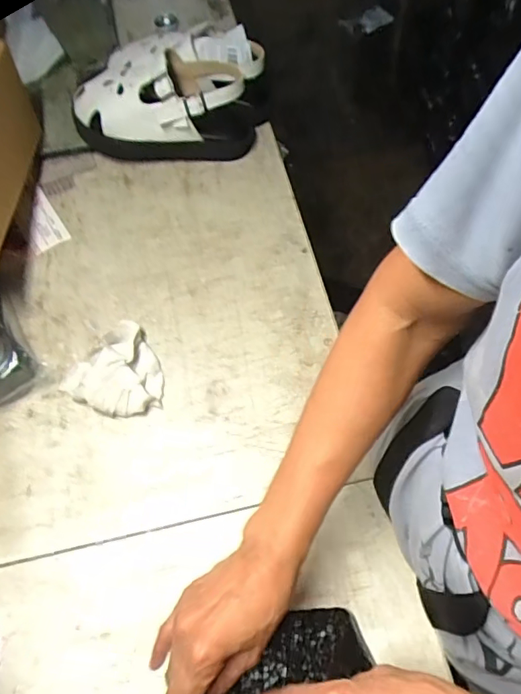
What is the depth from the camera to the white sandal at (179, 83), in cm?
63.5
